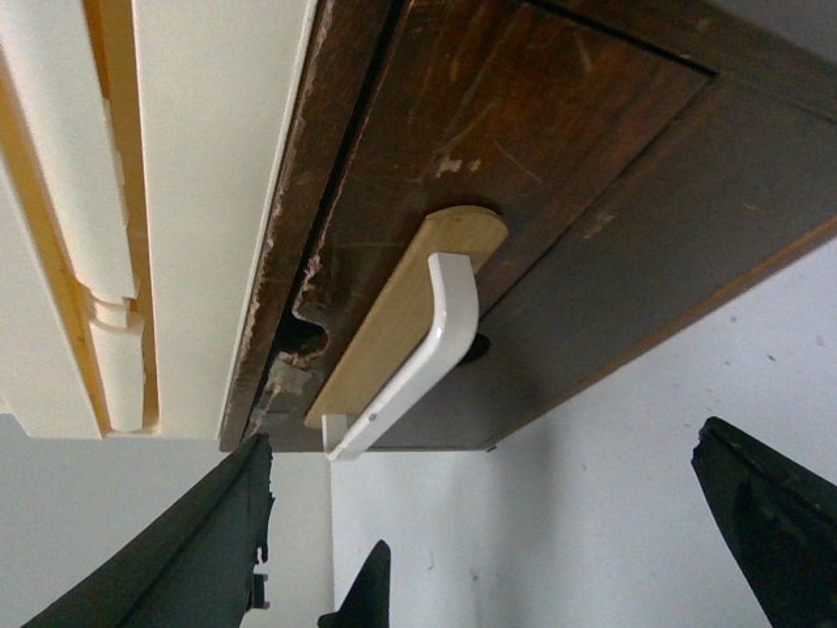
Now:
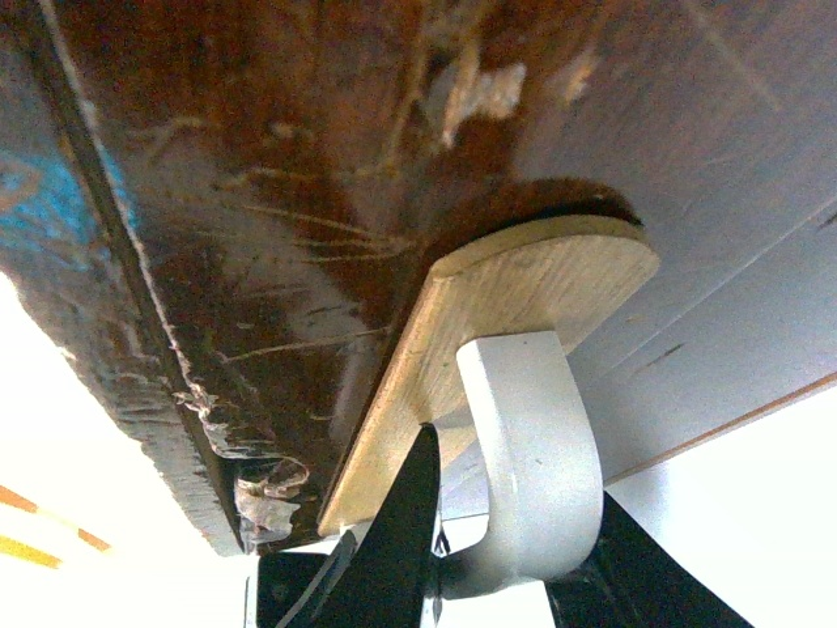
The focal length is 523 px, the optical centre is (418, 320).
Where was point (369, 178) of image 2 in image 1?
[413, 183]
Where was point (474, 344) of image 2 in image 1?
[436, 254]
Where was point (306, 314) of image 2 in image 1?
[377, 234]
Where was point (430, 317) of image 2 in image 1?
[423, 240]
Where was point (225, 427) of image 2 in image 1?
[312, 288]
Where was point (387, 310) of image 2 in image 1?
[407, 237]
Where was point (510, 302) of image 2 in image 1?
[453, 239]
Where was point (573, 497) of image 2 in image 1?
[468, 314]
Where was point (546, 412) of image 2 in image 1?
[462, 283]
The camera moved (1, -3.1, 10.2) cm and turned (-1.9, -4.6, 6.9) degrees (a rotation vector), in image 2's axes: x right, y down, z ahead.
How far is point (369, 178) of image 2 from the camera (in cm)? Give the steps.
Same point in image 1: (413, 183)
Lens distortion: small
Without the rotation = (413, 183) rotated by (1.9, 4.6, -6.9) degrees = (437, 163)
Shift in x = 437 - 369 = 68 px
Pixels from centre = 437 - 418 = 19 px
Depth = (focal length * move right - pixels from centre * move ahead) / shift = (523 * 1 - 19 * 10.2) / 68 = (523 - 193.8) / 68 = 329.2 / 68 = 4.8 cm
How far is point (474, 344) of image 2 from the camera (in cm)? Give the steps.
Same point in image 1: (436, 254)
Lens distortion: small
Without the rotation = (436, 254) rotated by (1.9, 4.6, -6.9) degrees = (469, 232)
Shift in y = 232 - 344 = -112 px
Pixels from centre = 232 - 320 = -88 px
Depth = (focal length * move down - pixels from centre * move ahead) / shift = (523 * (-3.1) - (-88) * 10.2) / (-112) = (-1621.3 - (-897.6)) / (-112) = -723.7 / (-112) = 6.5 cm
